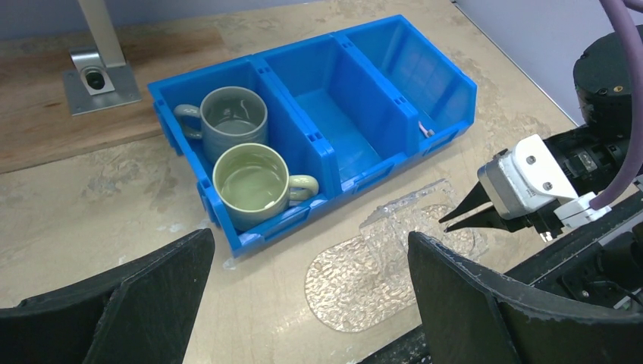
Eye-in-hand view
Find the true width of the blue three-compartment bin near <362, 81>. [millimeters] 250
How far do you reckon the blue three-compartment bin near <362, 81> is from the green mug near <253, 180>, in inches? 9.2
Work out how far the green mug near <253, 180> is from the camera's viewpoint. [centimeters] 45.7
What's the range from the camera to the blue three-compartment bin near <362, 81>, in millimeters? 522
